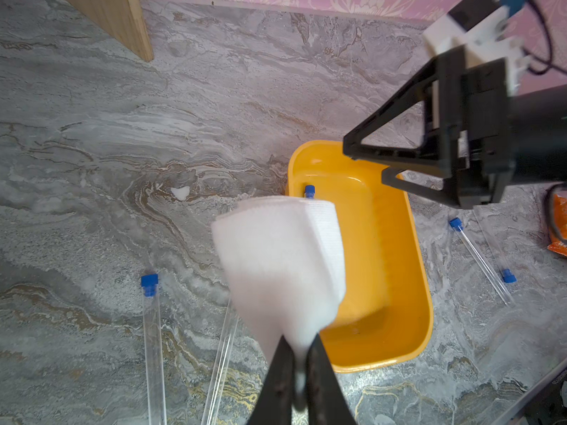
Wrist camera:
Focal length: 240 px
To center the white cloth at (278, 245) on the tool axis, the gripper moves 0.8 cm left and 3.6 cm up.
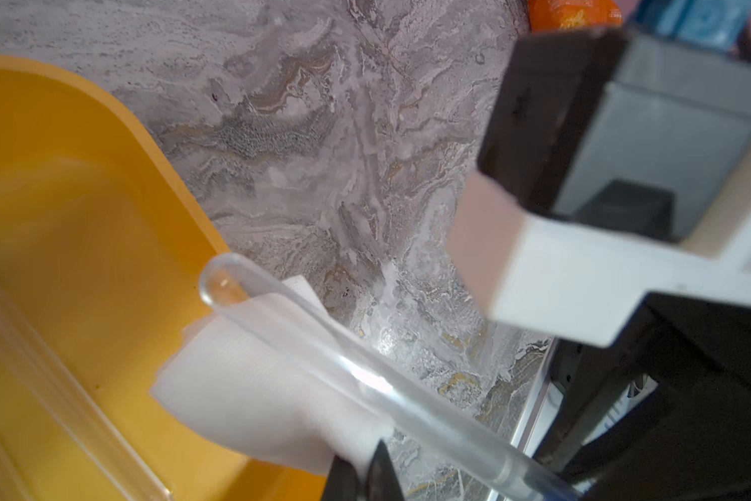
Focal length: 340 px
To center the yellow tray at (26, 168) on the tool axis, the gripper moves 17.1 cm left and 5.2 cm up.
